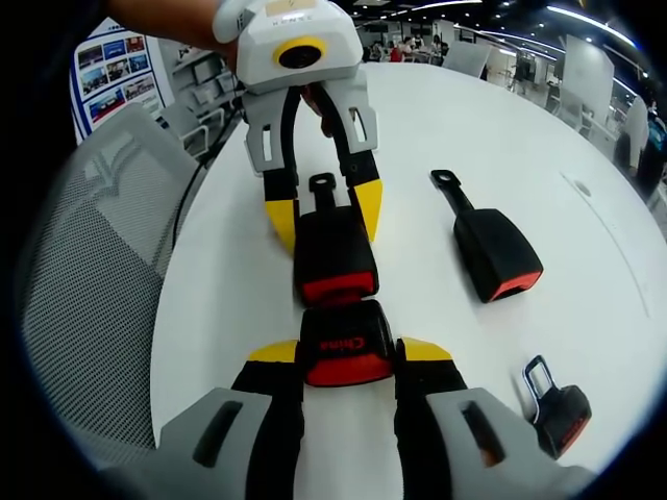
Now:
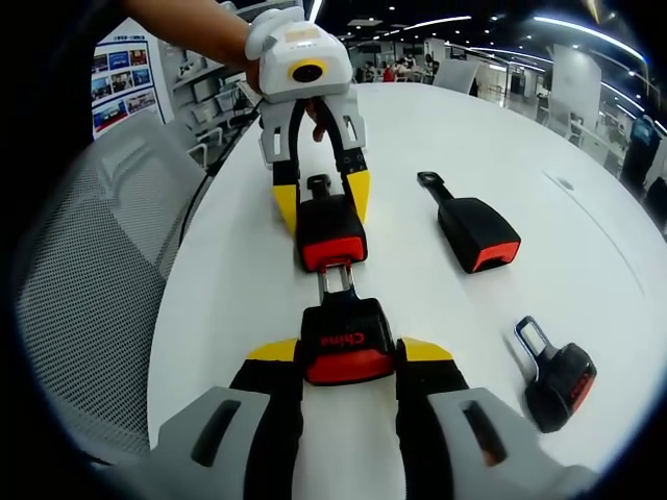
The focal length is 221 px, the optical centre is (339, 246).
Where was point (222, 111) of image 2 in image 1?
[224, 92]
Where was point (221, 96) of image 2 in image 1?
[222, 76]
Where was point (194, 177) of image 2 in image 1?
[187, 168]
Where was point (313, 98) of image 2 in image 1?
[310, 85]
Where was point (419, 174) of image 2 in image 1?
[433, 172]
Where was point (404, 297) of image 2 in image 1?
[413, 330]
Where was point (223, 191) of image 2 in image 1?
[217, 186]
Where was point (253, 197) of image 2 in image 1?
[248, 195]
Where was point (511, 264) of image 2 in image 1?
[528, 290]
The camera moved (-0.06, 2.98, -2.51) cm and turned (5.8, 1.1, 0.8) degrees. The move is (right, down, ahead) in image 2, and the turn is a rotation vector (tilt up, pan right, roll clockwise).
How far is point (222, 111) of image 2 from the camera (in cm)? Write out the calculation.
In image 1: (224, 92)
Lens distortion: too large to triangulate
Estimated depth ≈ 170.6 cm
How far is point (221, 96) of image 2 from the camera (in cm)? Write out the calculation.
In image 1: (222, 76)
Lens distortion: too large to triangulate
Estimated depth ≈ 158.3 cm
